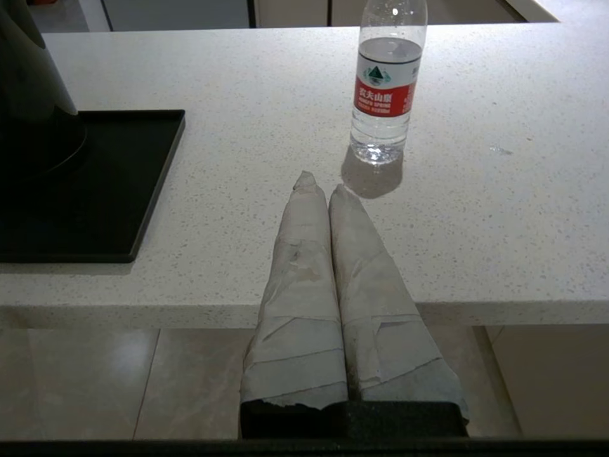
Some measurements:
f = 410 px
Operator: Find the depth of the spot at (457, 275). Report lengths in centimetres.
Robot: 35.7 centimetres
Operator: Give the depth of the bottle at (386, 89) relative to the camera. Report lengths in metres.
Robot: 0.397 metres
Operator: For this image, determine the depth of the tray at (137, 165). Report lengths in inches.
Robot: 17.8 inches
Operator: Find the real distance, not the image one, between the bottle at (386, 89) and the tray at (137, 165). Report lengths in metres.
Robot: 0.278 metres
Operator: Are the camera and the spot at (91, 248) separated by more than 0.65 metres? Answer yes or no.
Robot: No
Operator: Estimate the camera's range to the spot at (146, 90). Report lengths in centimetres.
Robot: 58.3 centimetres
